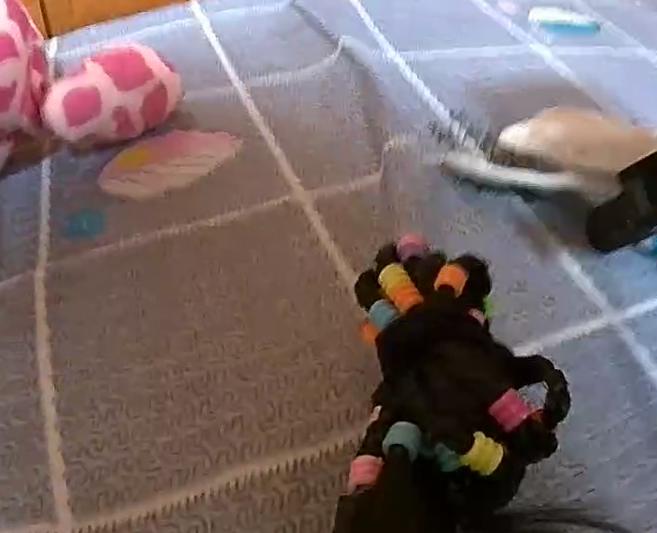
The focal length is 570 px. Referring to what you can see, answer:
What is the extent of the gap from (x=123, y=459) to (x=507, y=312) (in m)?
0.127

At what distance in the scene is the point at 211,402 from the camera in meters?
0.157

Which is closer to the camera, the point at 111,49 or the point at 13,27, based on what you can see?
the point at 13,27

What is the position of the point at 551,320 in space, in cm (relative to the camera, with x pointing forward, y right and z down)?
(17.9, 7.4, 1.7)

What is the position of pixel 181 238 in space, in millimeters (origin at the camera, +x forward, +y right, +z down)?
(208, -55, -11)

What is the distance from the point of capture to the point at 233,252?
202 mm

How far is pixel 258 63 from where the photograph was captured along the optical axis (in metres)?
0.312

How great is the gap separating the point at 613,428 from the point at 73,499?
15.5 centimetres

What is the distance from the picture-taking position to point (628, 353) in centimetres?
16.8

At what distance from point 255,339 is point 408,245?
0.055 m

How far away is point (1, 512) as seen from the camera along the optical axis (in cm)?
12.8

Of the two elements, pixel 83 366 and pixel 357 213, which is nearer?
pixel 83 366

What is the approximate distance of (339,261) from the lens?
0.652 ft

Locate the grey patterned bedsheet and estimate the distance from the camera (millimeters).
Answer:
(170,384), 161 millimeters

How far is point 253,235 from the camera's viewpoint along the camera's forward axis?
20.9 cm

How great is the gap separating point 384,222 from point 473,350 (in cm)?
9.9

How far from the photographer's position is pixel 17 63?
7.70 inches

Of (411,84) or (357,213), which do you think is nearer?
(357,213)
